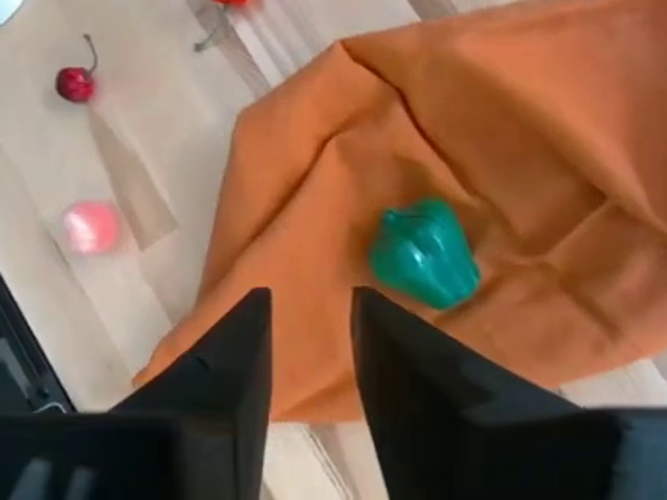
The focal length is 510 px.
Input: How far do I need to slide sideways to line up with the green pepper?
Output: 63 mm right
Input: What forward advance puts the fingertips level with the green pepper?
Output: 123 mm
